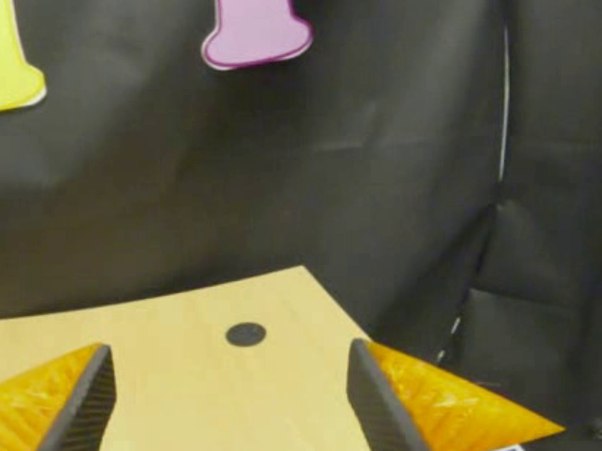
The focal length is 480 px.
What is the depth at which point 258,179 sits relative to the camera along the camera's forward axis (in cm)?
72.7

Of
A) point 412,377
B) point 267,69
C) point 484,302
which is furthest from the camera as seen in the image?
point 484,302

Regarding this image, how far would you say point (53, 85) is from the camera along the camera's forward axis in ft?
1.725

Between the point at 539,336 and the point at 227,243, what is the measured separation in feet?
2.296

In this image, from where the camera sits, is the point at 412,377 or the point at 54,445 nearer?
the point at 54,445

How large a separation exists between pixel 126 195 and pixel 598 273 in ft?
2.810

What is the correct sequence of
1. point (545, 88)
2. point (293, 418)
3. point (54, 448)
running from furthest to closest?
1. point (545, 88)
2. point (293, 418)
3. point (54, 448)

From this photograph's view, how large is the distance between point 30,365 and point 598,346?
1010 millimetres

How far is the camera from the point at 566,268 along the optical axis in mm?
830

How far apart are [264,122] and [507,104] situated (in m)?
0.491

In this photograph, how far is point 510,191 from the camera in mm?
876

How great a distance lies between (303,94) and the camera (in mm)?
699

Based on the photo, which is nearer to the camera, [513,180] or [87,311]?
[87,311]

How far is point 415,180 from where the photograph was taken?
828mm

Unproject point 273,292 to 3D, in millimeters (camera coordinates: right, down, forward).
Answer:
(-41, 118, 719)

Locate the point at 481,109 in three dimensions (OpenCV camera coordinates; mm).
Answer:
(350, -237, 823)

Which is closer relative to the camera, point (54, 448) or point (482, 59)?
point (54, 448)

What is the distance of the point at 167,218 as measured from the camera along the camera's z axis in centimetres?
67.9

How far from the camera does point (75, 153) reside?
0.566m

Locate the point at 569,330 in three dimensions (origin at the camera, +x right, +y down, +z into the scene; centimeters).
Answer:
(56.4, 26.5, 84.9)

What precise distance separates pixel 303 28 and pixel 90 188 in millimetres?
412

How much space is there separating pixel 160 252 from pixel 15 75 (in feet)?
1.203

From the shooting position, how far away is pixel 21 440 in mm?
83
